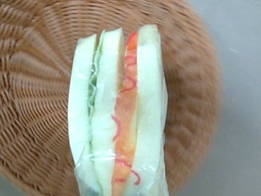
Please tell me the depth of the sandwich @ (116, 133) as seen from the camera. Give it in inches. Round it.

roughly 5 in

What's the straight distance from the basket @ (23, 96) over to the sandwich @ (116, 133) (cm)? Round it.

roughly 28 cm

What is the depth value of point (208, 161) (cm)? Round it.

roughly 37 cm

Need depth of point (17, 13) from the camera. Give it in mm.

roughly 338 mm

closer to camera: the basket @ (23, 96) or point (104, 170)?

point (104, 170)

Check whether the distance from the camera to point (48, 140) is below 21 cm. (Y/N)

N

